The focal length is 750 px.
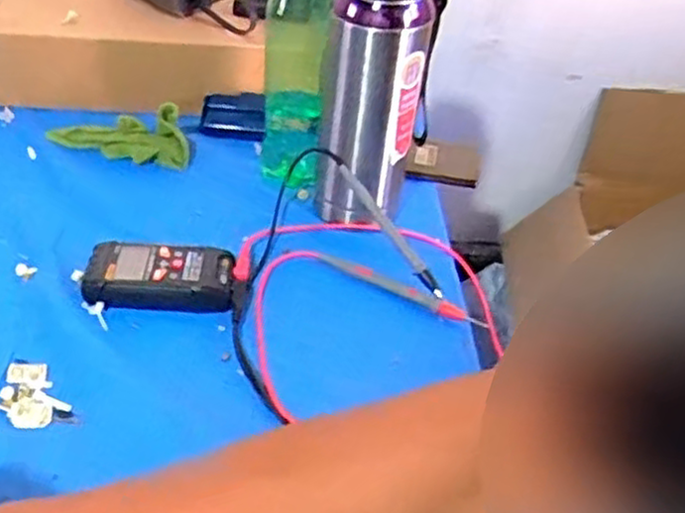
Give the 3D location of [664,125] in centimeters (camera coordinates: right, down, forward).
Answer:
(44.4, -18.1, 109.8)

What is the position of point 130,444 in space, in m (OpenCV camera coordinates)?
(-0.137, 0.121, 0.469)

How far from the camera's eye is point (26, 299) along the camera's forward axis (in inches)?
21.96

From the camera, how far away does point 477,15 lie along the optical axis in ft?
3.453

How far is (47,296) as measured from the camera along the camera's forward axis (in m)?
0.560

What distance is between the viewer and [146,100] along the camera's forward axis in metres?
0.794

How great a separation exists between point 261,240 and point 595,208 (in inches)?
28.28

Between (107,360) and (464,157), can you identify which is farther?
(464,157)

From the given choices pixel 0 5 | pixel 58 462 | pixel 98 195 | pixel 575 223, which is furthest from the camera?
pixel 575 223

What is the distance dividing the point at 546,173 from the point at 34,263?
82.3 cm

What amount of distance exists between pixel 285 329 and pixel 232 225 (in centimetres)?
13.5

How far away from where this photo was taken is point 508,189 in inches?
46.56

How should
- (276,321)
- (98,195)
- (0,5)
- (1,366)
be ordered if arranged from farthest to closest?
(0,5) → (98,195) → (276,321) → (1,366)

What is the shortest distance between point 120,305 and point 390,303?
21.1cm

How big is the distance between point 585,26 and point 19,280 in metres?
0.832

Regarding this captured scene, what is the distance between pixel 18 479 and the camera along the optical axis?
438 mm

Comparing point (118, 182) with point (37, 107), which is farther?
point (37, 107)

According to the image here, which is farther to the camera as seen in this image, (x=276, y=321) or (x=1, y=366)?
(x=276, y=321)

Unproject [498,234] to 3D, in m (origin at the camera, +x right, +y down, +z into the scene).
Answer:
(0.245, -0.034, 1.226)

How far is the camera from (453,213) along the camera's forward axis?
3.939 feet

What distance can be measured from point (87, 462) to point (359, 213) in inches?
12.09

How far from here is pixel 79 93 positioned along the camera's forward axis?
0.786m

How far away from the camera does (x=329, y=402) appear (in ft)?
1.863
